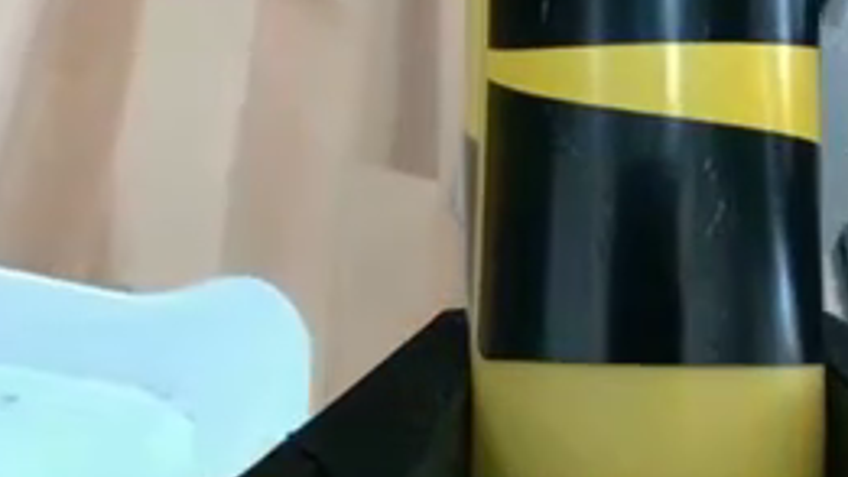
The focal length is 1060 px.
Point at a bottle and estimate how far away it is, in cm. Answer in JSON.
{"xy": [641, 8], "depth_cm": 8.5}
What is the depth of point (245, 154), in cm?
41.4
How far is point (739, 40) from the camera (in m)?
0.086
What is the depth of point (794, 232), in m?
0.088
